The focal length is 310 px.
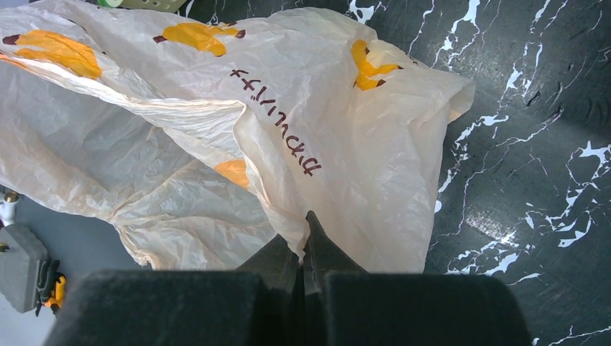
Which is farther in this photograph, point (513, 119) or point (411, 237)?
point (513, 119)

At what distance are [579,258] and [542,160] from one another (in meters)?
0.096

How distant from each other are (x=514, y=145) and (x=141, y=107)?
0.304 metres

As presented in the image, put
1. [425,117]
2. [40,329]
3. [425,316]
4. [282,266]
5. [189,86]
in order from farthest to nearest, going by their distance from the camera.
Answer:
[40,329] > [425,117] > [189,86] > [282,266] > [425,316]

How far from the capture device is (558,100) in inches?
10.42

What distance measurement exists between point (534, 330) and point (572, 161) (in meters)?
0.170

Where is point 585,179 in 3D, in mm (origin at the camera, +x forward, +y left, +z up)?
(267, -242, -3)

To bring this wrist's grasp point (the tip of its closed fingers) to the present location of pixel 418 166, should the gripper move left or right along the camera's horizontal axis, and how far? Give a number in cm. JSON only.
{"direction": "right", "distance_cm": 6.8}

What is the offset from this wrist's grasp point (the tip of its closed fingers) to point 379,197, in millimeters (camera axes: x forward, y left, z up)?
(29, -44, 7)

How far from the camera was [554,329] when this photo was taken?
0.300 m

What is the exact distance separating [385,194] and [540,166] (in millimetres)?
195

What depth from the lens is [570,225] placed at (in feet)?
0.912

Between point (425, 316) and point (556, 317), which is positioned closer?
point (425, 316)

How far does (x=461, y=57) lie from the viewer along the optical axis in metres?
0.289

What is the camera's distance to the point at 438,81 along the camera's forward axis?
0.220 meters

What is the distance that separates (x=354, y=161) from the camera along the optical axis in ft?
0.601

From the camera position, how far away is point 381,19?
31.3 cm

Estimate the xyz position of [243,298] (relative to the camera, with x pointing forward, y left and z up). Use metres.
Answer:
(0.034, 0.007, -0.013)

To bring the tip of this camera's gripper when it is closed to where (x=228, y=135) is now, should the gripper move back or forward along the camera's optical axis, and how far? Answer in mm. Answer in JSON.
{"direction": "back", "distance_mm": 33}

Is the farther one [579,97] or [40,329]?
[40,329]

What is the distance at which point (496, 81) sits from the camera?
0.923 feet

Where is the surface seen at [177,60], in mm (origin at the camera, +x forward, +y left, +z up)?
(170, 70, 63)

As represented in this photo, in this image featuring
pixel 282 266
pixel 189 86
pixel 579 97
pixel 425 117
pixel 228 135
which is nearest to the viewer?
pixel 282 266

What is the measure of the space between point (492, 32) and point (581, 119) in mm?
105

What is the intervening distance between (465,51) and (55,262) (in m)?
0.883

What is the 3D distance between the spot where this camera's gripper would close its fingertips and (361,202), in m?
0.041

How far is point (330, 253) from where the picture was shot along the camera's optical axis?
93 millimetres
